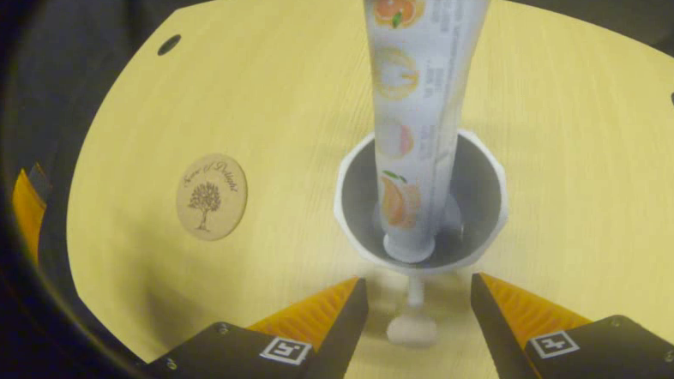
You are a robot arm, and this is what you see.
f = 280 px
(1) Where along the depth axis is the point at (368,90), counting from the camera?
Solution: 0.24m or so.
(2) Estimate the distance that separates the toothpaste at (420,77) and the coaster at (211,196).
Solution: Best guess: 0.23m.
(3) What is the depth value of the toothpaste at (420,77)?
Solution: Roughly 0.06m.
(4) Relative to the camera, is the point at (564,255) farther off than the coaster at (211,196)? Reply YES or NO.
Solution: NO.
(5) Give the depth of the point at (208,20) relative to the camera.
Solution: Close to 0.37m.
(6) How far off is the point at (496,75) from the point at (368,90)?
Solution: roughly 0.13m
